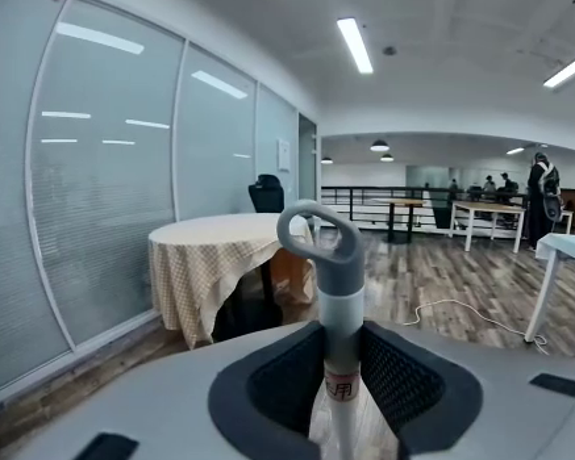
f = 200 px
Along the camera's viewing axis, the white broom handle located at column 340, row 350 is 0.09 m out.
The range from the camera to the spot at pixel column 370, row 162 is 4.94 m.
distance from the spot at pixel column 162, row 318 to the white broom handle located at column 340, row 350 is roughly 1.24 m
The spot at pixel column 478, row 229 has a depth from the camera of 2.95 m.
Of the spot at pixel column 444, row 243 and the spot at pixel column 162, row 318, the shallower in depth is the spot at pixel column 162, row 318.
Measured from the camera, the spot at pixel column 276, row 84 is 2.63 m away.
Relative to the camera, the spot at pixel column 373, row 280 sits at a depth of 1.90 m.
